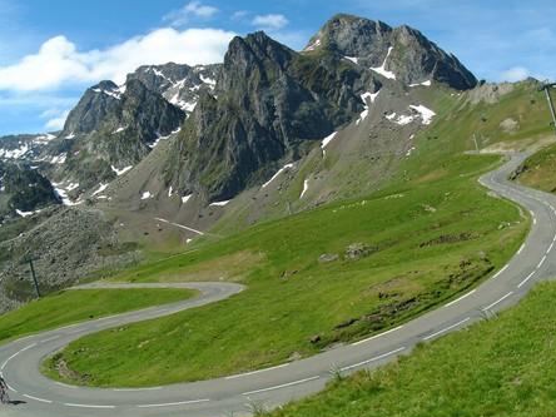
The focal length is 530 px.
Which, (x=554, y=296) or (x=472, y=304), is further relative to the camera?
(x=472, y=304)

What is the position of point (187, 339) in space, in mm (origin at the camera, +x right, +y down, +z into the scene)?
(-8781, 12734, 51166)

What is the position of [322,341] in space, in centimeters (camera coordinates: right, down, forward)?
(335, 1003, 3997)

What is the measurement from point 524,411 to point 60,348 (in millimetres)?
64576

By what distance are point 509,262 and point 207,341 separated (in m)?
28.2

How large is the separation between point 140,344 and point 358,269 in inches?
1049

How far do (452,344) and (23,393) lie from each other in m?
40.6

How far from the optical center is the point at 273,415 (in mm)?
24794

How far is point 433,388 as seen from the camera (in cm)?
1941

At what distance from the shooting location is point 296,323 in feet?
147

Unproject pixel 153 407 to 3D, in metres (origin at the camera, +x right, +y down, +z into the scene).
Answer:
(-8.54, 13.66, 36.14)

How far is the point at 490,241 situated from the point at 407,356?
1356 inches

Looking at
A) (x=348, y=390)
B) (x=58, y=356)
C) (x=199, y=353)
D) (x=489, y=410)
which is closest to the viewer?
(x=489, y=410)

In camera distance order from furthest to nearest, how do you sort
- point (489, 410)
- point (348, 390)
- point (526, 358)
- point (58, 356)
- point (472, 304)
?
point (58, 356) → point (472, 304) → point (348, 390) → point (526, 358) → point (489, 410)

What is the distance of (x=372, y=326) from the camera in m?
40.4

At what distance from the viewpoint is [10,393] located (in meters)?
49.1

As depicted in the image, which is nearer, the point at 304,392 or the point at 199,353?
the point at 304,392

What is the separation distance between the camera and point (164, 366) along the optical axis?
153 feet

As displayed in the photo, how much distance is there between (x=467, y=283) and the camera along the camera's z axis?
4406 cm

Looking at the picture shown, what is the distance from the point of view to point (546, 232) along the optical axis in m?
54.9

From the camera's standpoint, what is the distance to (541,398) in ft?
48.7

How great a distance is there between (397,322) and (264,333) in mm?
11392

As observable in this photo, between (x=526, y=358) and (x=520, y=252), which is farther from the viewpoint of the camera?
(x=520, y=252)
